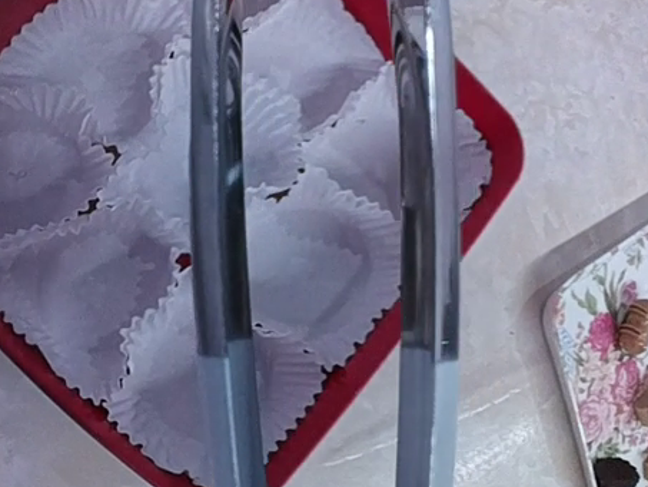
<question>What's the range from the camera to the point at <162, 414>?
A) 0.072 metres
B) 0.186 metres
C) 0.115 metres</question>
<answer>B)</answer>
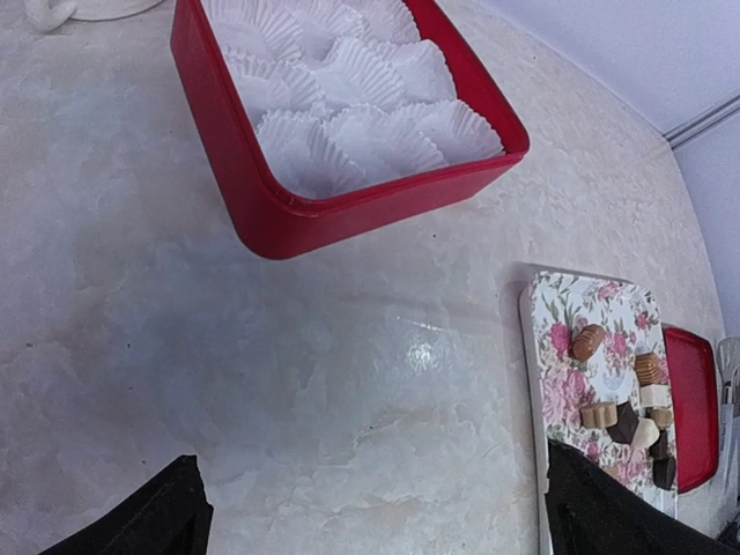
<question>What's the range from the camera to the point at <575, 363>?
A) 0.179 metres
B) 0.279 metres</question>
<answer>B)</answer>
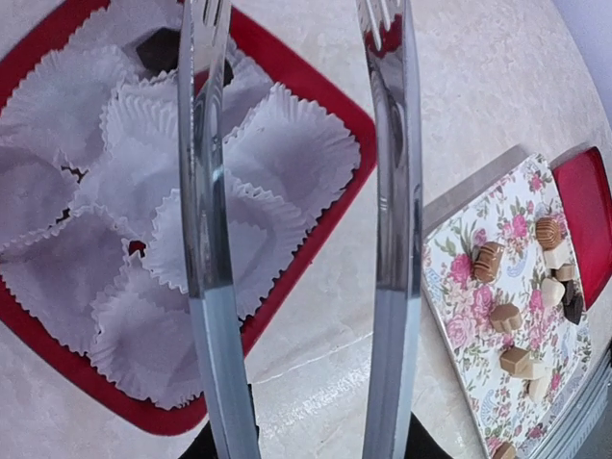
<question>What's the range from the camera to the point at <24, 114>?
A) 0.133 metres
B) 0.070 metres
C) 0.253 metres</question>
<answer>A)</answer>
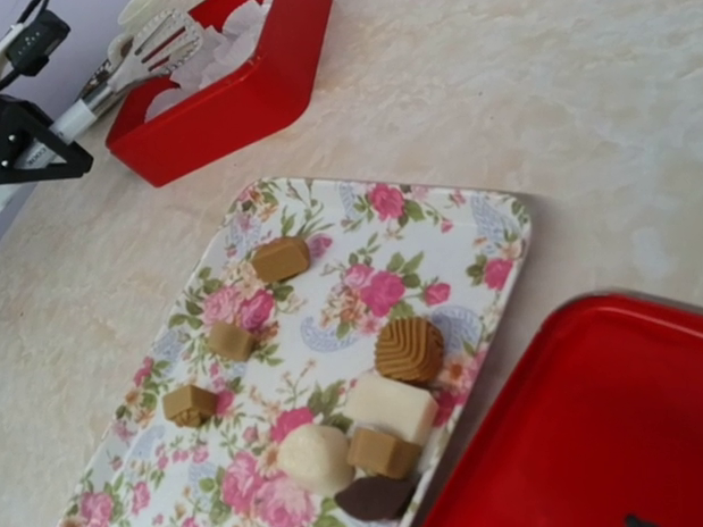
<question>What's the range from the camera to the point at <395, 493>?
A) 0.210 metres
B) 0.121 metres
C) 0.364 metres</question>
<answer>A)</answer>
